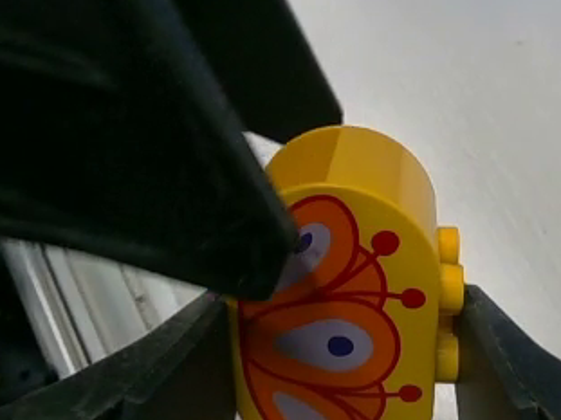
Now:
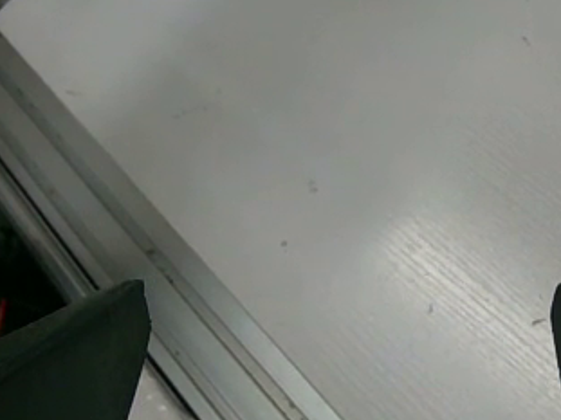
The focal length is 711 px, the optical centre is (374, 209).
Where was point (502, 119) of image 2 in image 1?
[557, 323]
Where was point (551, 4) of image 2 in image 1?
out of view
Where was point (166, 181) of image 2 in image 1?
hidden
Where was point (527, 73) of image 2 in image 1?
out of view
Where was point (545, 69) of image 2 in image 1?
out of view
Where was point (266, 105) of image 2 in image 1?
hidden
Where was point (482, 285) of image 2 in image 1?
out of view
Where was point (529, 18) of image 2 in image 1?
out of view
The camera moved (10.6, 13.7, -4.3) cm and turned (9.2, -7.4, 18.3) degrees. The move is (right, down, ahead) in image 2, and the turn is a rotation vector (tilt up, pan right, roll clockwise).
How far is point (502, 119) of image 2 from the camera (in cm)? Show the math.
Same point in image 1: (557, 323)
Lens distortion: small
Corrected for the turn = (557, 323) rotated by (-9.2, 7.4, -18.3) degrees = (714, 366)
Parallax in y = 366 - 119 = 247 px
Pixels from centre = 366 - 209 = 157 px
Depth = (focal length · move down - pixels from centre · move ahead) / parallax = (711 · 13.7 - 157 · (-4.3)) / 247 = (9740.7 - (-675.1)) / 247 = 10415.8 / 247 = 42.2 cm
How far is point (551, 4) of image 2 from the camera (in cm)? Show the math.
Same point in image 1: out of view, so can't triangulate
Estimated depth ≈ 44.3 cm
